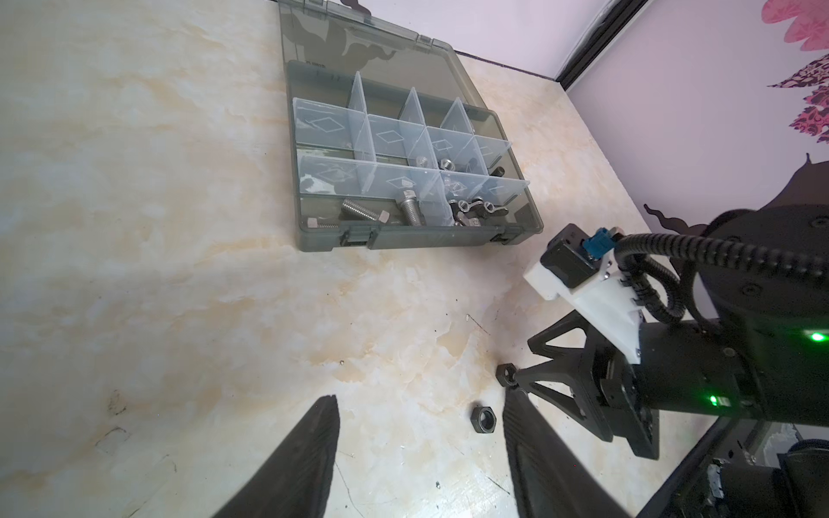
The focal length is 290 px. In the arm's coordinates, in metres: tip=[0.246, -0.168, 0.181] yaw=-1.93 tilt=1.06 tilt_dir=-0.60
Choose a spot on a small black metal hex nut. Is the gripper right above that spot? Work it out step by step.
Small black metal hex nut: pixel (485, 419)
Spot straight below the gripper: (330, 427)
Error right in the image ≈ 0.145 m
Error up in the image ≈ 0.006 m
Image right, in the arm's axes = (cos(yaw), sin(yaw)) = (cos(-1.93), sin(-1.93)) = (-0.352, -0.936)
Image up, in the arm's axes = (-sin(yaw), cos(yaw)) = (0.936, -0.352)
Move = error right × image right + error up × image up = 0.145 × (-0.352, -0.936) + 0.006 × (0.936, -0.352) = (-0.045, -0.138) m
Target = tip + move = (0.246, -0.168) + (-0.045, -0.138) = (0.201, -0.306) m
Length of the move = √((-0.045)² + (-0.138)²) = 0.145 m
Lined up (within 0.02 m)? 0.145 ≥ 0.02, so no
